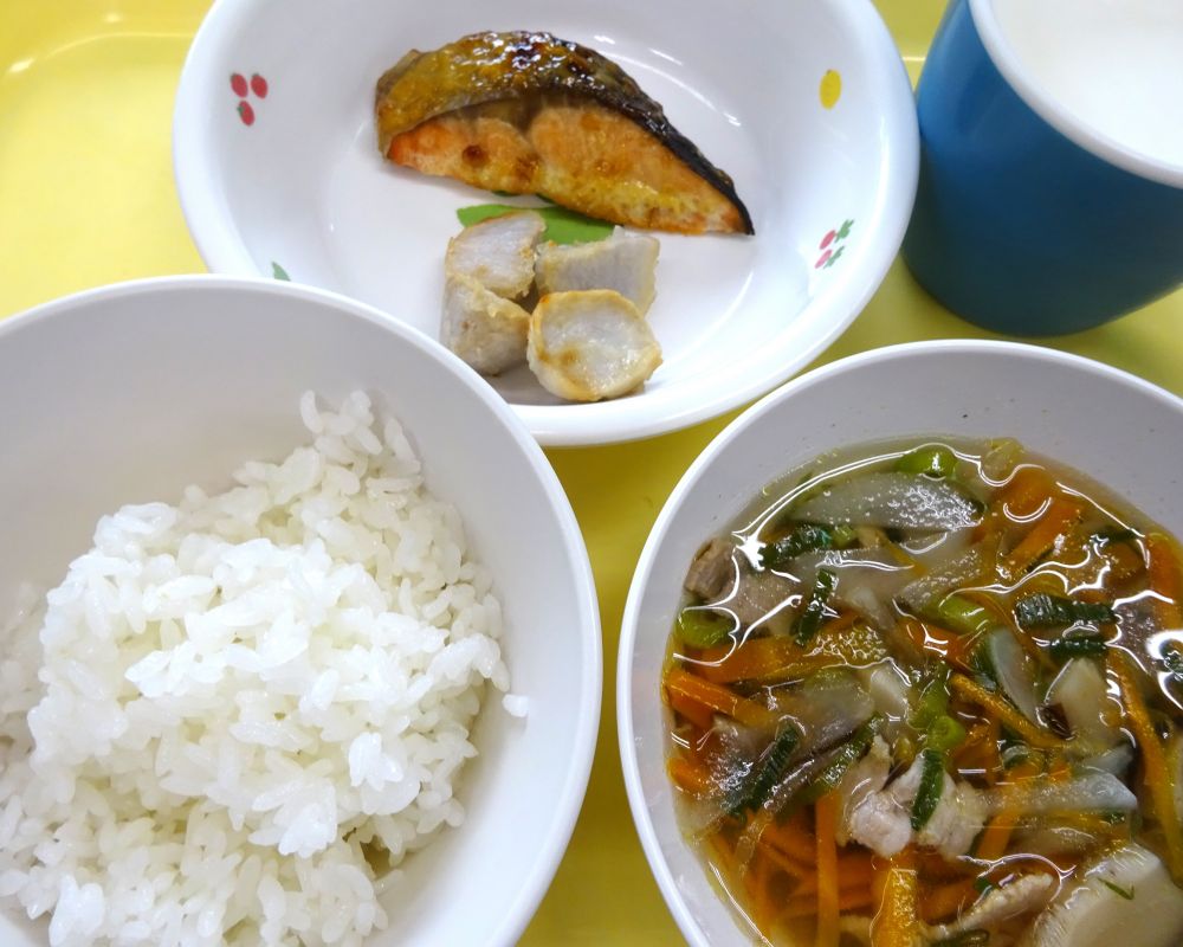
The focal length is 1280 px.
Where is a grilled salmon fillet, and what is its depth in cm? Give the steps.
Location: (549, 134)
Endpoints: (382, 77), (748, 216)
Span in pixels = sqrt((748 - 382)^2 + (216 - 77)^2) = 392 px
Physical span ≈ 9.8 cm
Distance = focal length * physical span / span in pixels = 1280 * 9.8 / 392 = 32.0 cm
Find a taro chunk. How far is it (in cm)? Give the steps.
Location: (590, 345)
Endpoints: (530, 334), (660, 359)
Span in pixels = sqrt((660 - 530)^2 + (359 - 334)^2) = 132 px
Physical span ≈ 3.0 cm
Distance = focal length * physical span / span in pixels = 1280 * 3.0 / 132 = 29.1 cm
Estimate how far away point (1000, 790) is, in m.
0.245
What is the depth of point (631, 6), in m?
0.343
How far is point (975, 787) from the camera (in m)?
0.246
